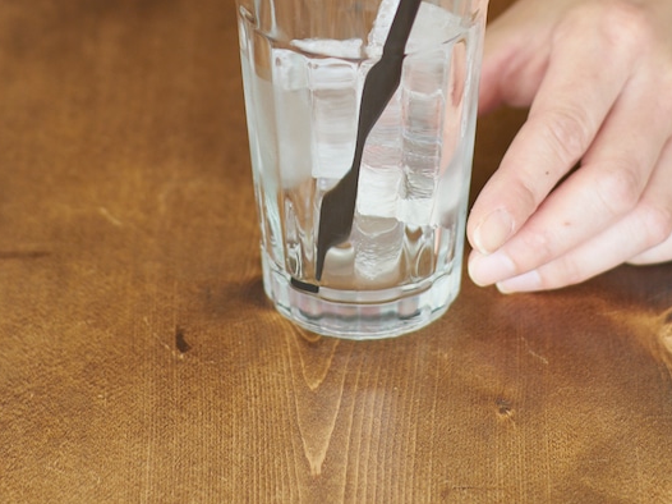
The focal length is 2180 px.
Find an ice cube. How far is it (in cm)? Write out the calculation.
Position in the image: (332, 115)
Endpoints: (331, 181), (334, 59)
Size in the image = √((334 − 331)² + (181 − 59)²) = 122 px
Actual size ≈ 3.6 cm
Depth = focal length × actual size ÷ size in the image = 2180 × 3.6 ÷ 122 = 64.3 cm
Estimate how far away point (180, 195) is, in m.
0.719
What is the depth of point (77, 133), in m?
0.741
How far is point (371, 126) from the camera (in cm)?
63.6
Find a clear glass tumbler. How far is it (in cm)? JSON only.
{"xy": [325, 56], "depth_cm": 63.5}
